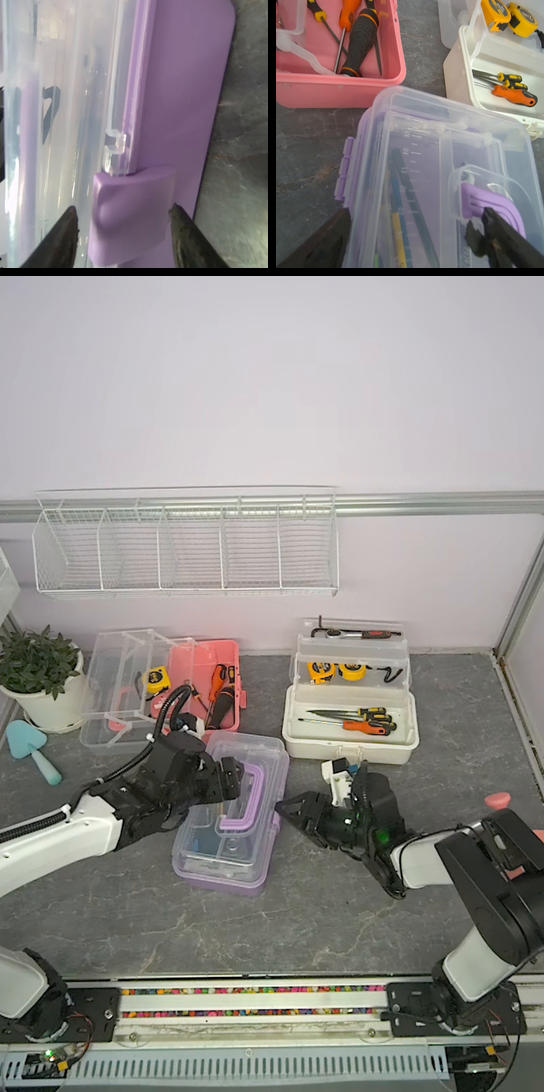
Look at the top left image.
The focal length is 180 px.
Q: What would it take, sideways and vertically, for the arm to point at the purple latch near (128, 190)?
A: right: 3 mm, then up: 17 mm
